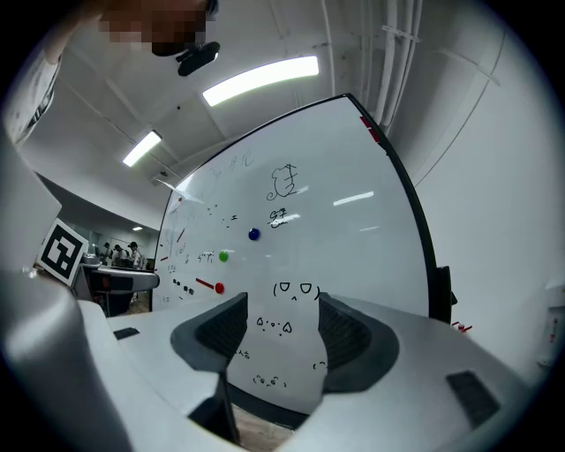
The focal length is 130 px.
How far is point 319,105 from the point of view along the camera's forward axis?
371 mm

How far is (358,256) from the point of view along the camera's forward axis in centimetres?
20.6

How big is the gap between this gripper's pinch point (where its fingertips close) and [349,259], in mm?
161

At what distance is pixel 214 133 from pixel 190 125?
0.49 m

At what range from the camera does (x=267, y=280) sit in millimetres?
269

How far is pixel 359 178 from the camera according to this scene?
0.24 metres

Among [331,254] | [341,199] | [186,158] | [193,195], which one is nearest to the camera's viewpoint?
[331,254]

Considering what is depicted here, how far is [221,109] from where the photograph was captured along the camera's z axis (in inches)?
64.26

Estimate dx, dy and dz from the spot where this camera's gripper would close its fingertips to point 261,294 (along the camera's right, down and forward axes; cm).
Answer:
(-3.8, 9.2, 15.8)

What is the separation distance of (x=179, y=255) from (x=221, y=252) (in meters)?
0.31

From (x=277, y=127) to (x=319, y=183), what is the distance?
1.051ft

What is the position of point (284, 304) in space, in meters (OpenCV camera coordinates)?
(0.004, 0.151, 0.237)

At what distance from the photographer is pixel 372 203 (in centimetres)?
21.9

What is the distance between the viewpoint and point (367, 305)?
0.17 meters

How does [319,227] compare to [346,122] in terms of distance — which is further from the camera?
[346,122]

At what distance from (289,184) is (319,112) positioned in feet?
0.99

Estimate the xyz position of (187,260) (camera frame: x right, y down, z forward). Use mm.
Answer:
(-362, 131, 436)

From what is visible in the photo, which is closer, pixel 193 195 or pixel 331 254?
pixel 331 254

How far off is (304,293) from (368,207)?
0.20 meters

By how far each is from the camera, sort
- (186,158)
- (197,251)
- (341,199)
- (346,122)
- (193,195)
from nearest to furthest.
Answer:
1. (341,199)
2. (346,122)
3. (197,251)
4. (193,195)
5. (186,158)

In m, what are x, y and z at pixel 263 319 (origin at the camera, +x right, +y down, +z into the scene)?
(-0.040, 0.195, 0.245)

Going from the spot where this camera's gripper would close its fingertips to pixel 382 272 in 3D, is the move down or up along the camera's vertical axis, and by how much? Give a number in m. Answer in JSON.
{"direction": "down", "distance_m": 0.022}

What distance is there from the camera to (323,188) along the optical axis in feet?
0.90

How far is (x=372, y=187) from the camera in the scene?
22.7 cm

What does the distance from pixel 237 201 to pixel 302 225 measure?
0.22m

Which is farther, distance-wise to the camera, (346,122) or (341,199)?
(346,122)

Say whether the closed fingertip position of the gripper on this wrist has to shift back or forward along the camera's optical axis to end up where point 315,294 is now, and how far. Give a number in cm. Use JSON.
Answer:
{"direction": "forward", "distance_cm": 11.2}
